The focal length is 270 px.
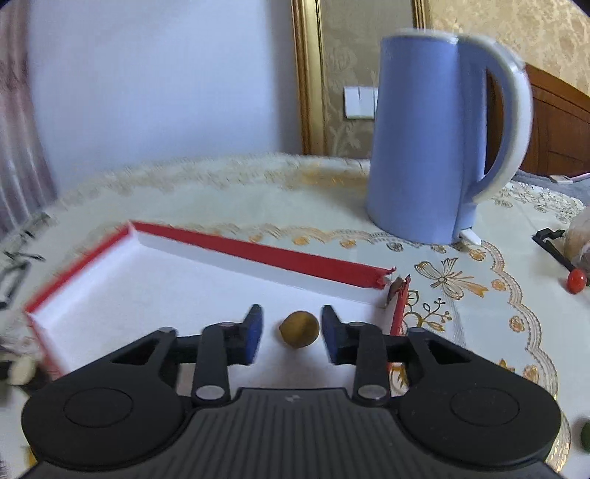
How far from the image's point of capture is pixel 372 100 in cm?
68.8

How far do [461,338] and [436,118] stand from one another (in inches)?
7.75

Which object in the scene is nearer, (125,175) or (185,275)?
(185,275)

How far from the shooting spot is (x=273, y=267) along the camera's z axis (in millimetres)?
240

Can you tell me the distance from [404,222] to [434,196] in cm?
4.6

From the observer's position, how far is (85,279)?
9.95 inches

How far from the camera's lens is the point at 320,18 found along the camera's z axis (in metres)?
0.569

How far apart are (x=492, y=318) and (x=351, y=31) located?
0.773 metres

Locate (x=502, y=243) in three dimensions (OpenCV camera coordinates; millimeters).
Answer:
(258, -3, 267)

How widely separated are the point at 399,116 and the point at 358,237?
140 millimetres

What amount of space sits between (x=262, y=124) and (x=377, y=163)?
65.2 centimetres

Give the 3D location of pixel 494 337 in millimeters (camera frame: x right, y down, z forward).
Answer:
(163, 73, 168)

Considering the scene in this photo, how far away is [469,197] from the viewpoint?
0.236m

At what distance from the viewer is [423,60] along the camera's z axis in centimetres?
19.2

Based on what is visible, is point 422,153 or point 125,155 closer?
point 422,153

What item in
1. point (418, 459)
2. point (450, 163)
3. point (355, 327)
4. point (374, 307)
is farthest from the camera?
point (450, 163)

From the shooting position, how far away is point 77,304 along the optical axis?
23.4 cm

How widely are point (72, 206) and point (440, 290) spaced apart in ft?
2.352

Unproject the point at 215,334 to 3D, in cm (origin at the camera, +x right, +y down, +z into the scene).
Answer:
(-2.5, 2.9, 8.6)

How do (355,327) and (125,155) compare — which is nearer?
(355,327)

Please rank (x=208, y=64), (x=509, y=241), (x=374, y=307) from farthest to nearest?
1. (x=208, y=64)
2. (x=509, y=241)
3. (x=374, y=307)

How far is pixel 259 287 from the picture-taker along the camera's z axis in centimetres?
24.1

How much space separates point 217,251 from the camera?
0.262 metres
